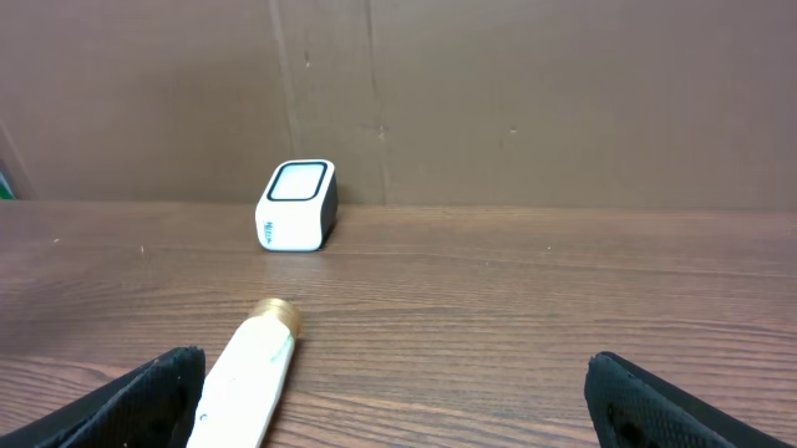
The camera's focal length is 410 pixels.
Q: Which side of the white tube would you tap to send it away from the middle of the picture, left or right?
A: Right
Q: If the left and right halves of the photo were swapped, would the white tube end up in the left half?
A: No
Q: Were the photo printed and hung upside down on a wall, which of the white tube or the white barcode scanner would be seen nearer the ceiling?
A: The white tube
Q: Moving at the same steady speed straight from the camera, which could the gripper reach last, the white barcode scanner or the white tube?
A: The white barcode scanner
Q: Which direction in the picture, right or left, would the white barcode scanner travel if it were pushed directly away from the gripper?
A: Left
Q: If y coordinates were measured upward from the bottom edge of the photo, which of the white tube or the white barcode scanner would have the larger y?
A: The white barcode scanner
